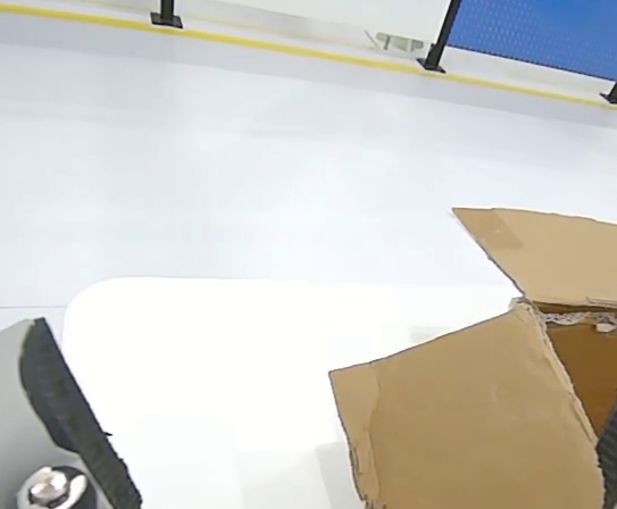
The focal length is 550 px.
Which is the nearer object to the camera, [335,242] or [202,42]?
[335,242]

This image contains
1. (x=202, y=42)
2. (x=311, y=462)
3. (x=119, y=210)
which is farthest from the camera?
(x=202, y=42)

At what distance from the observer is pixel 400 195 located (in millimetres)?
2039

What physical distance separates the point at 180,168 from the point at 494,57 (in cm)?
232.8

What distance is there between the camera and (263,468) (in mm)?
355

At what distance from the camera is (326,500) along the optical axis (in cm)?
34.6

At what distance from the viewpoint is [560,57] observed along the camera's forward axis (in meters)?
3.47

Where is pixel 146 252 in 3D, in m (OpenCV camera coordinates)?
(-0.428, -0.002, 1.496)

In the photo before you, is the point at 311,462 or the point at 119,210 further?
the point at 119,210

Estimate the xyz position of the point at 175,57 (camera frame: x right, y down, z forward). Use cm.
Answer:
(-55.7, -82.5, 247.7)

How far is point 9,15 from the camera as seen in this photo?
94.91 inches

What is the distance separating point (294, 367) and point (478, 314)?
0.710 ft

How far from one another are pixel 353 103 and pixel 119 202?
1300 mm

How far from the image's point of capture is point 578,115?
331.1 cm

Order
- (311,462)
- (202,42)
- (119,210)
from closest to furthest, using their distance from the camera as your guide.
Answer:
(311,462)
(119,210)
(202,42)

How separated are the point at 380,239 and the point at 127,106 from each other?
3.349 ft

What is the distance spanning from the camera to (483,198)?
7.184ft

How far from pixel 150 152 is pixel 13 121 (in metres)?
0.42

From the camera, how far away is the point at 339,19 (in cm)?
297.7

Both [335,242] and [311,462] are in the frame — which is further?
[335,242]

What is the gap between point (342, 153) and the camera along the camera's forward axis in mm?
2171

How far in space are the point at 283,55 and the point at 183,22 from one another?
490 mm

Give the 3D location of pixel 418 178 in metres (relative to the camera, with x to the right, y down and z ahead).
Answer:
(0.436, -0.296, 2.183)
